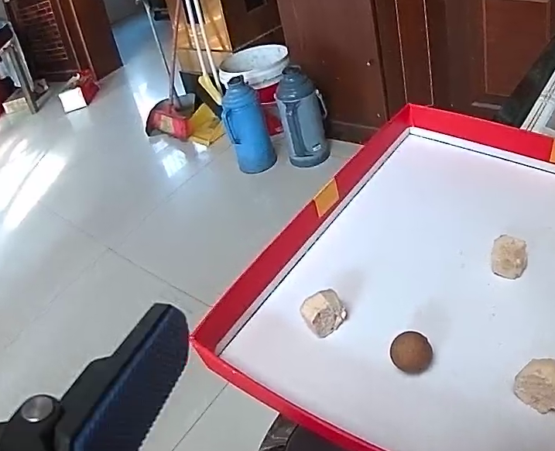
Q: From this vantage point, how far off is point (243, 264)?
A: That's 1.48 m.
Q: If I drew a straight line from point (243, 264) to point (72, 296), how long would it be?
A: Looks like 0.63 m.
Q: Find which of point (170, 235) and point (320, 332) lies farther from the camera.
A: Point (170, 235) is further.
